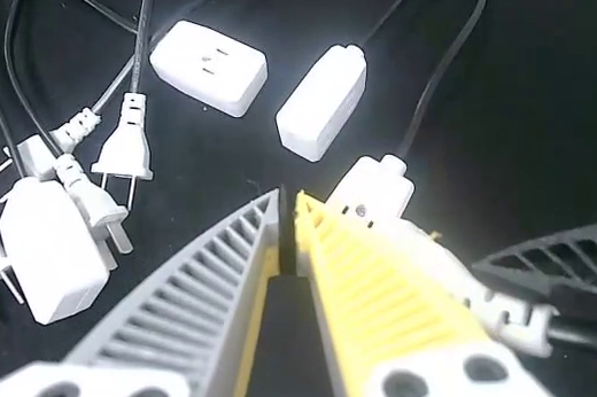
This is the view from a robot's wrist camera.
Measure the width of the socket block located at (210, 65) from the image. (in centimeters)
Around 3cm, I'd say.
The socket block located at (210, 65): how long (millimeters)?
It's about 53mm long.
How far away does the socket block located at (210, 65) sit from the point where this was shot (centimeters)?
I'd say 24cm.
